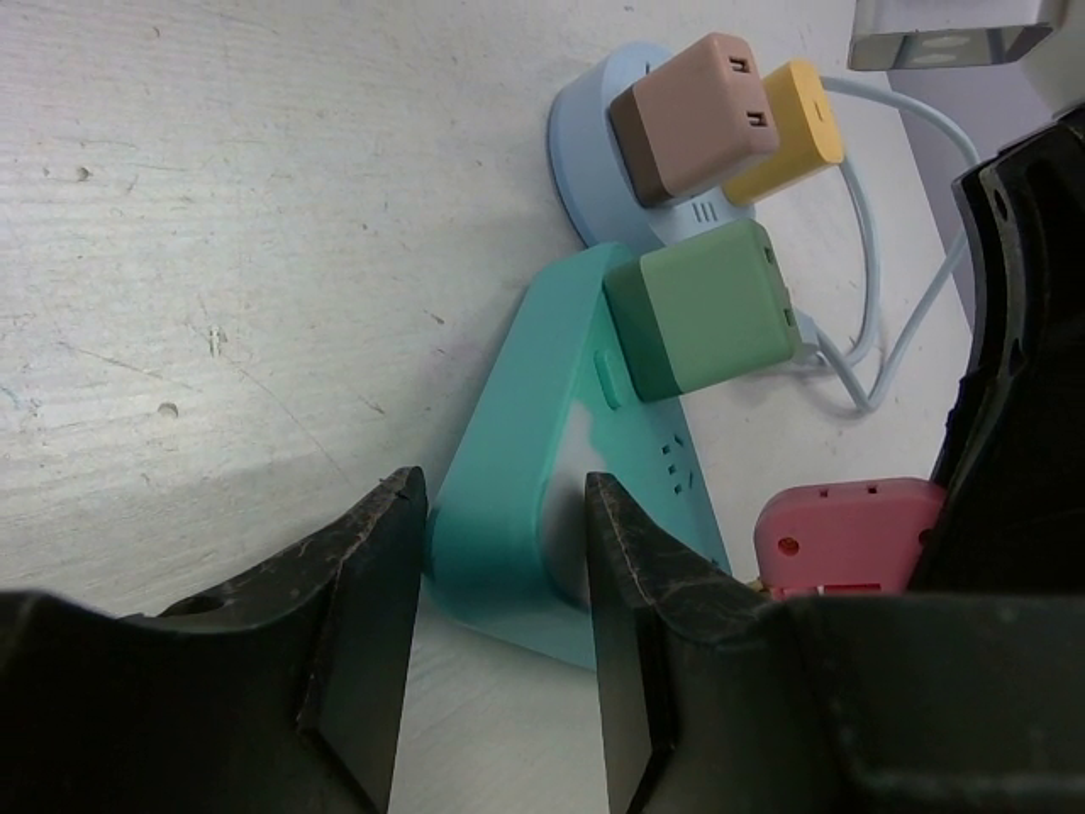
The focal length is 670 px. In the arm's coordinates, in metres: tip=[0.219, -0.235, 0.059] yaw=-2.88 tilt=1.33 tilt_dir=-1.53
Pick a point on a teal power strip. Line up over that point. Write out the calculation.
Teal power strip: pixel (517, 450)
Where the gripper would land: (505, 488)
Gap right in the picture ≈ 0.001 m
Gap up in the picture ≈ 0.009 m
Picture right, in the arm's axes = (cos(yaw), sin(yaw)) = (cos(-2.88), sin(-2.88)) = (-0.966, -0.259)
Picture up, in the arm's axes = (-sin(yaw), cos(yaw)) = (0.259, -0.966)
Move = gap right · picture right + gap up · picture up = 0.001 · (-0.966, -0.259) + 0.009 · (0.259, -0.966) = (0.001, -0.009) m
Target = tip + move = (0.219, -0.235) + (0.001, -0.009) = (0.220, -0.244) m
Length of the move = √(0.001² + (-0.009)²) = 0.009 m
Lined up before the move (within 0.02 m)? 0.009 < 0.02, so yes
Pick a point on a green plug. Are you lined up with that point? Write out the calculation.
Green plug: pixel (704, 314)
Where the gripper would land: (505, 488)
Gap right in the picture ≈ 0.051 m
Gap up in the picture ≈ 0.054 m
Picture right, in the arm's axes = (cos(yaw), sin(yaw)) = (cos(-2.88), sin(-2.88)) = (-0.966, -0.259)
Picture up, in the arm's axes = (-sin(yaw), cos(yaw)) = (0.259, -0.966)
Move = gap right · picture right + gap up · picture up = 0.051 · (-0.966, -0.259) + 0.054 · (0.259, -0.966) = (-0.035, -0.065) m
Target = tip + move = (0.219, -0.235) + (-0.035, -0.065) = (0.184, -0.300) m
Length of the move = √((-0.035)² + (-0.065)²) = 0.074 m
Lined up (within 0.02 m)? 0.074 ≥ 0.02, so no
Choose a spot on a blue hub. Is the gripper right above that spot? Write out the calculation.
Blue hub: pixel (585, 144)
Where the gripper would land: (505, 488)
Gap right in the picture ≈ 0.047 m
Gap up in the picture ≈ 0.137 m
Picture right, in the arm's axes = (cos(yaw), sin(yaw)) = (cos(-2.88), sin(-2.88)) = (-0.966, -0.259)
Picture up, in the arm's axes = (-sin(yaw), cos(yaw)) = (0.259, -0.966)
Move = gap right · picture right + gap up · picture up = 0.047 · (-0.966, -0.259) + 0.137 · (0.259, -0.966) = (-0.010, -0.145) m
Target = tip + move = (0.219, -0.235) + (-0.010, -0.145) = (0.209, -0.380) m
Length of the move = √((-0.010)² + (-0.145)²) = 0.145 m
Lined up (within 0.02 m)? 0.145 ≥ 0.02, so no
